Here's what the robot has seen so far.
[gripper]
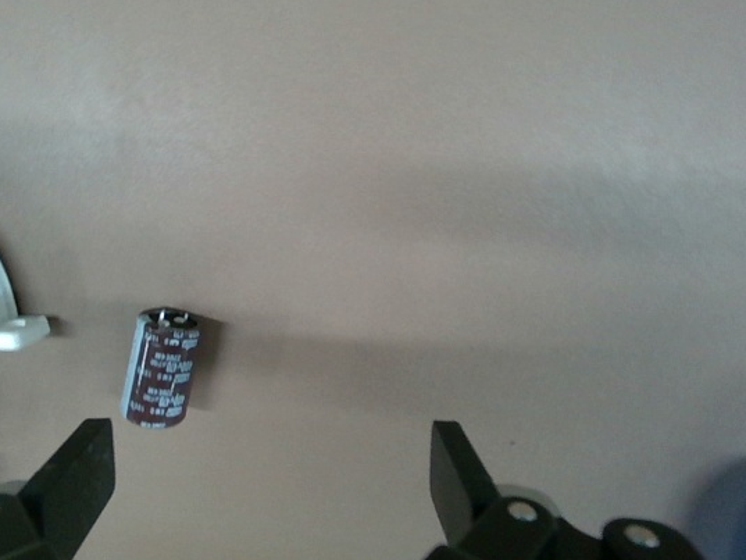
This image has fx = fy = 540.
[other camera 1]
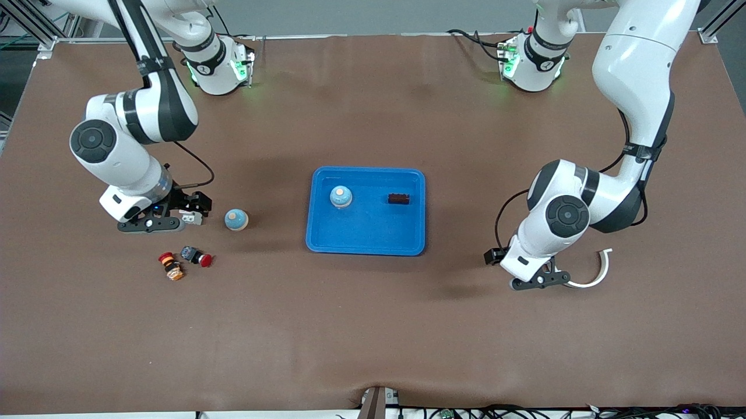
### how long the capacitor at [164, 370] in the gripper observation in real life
5.2cm

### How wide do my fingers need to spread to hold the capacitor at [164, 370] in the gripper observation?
2.7cm

